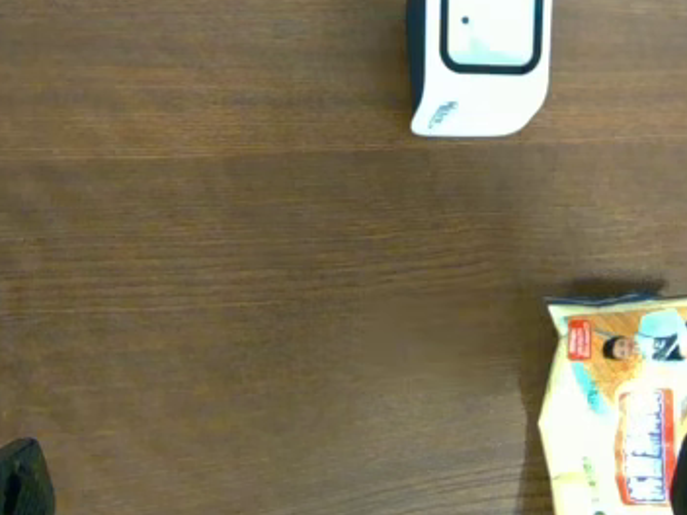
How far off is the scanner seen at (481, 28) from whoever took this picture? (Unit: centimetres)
41.5 centimetres

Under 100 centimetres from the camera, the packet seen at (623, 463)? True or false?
True

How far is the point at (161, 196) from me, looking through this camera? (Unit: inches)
17.3 inches

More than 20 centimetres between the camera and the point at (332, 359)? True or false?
True

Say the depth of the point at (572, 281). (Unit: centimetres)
48.1 centimetres

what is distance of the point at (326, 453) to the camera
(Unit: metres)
0.432 metres

